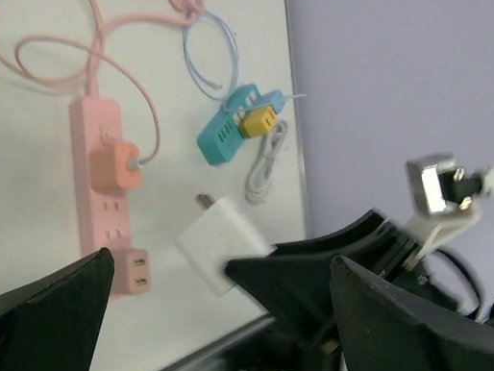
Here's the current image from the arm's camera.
Distance from the fingertips to the white plug block at (x=223, y=234): 5.0 inches.
The peach-pink plug block at (x=101, y=157) lies roughly 9.5 inches from the fingertips.
